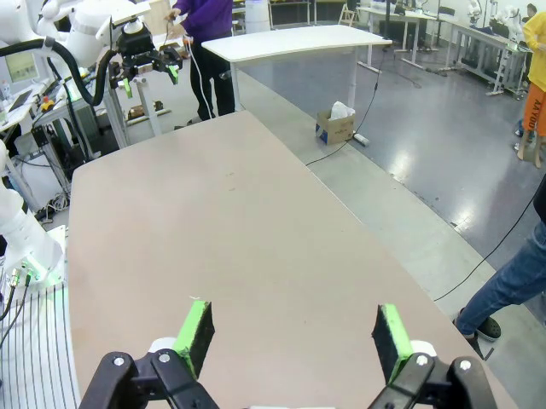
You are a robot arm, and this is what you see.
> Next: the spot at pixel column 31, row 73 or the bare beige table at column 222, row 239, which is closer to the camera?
bare beige table at column 222, row 239
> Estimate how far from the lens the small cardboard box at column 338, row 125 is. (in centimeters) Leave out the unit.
220
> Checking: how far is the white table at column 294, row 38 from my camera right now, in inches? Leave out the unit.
68
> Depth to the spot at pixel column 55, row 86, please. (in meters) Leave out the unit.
1.94
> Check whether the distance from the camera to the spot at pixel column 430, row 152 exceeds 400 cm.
No.
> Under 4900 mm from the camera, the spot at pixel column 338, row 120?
Yes.
